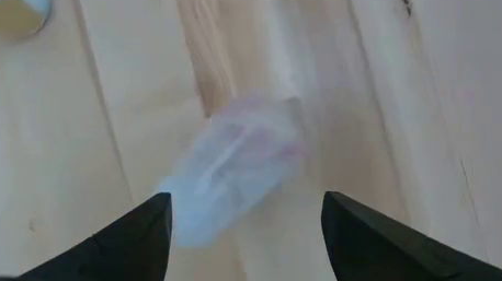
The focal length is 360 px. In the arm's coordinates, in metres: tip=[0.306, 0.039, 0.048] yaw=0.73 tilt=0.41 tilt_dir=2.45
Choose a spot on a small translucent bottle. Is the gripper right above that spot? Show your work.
Small translucent bottle: at (234, 168)
Where the gripper would land: (245, 195)
Error right in the picture ≈ -0.006 m
Error up in the picture ≈ 0.012 m
Picture right, in the arm's axes = (cos(yaw), sin(yaw)) = (cos(0.73), sin(0.73)) = (0.745, 0.667)
Picture up, in the arm's axes = (-sin(yaw), cos(yaw)) = (-0.667, 0.745)
Move = error right × picture right + error up × picture up = -0.006 × (0.745, 0.667) + 0.012 × (-0.667, 0.745) = (-0.012, 0.005) m
New position = tip + move = (0.306, 0.039) + (-0.012, 0.005) = (0.294, 0.044) m
Length of the move = √((-0.012)² + 0.005²) = 0.013 m
Lined up (within 0.02 m)? 0.013 < 0.02, so yes
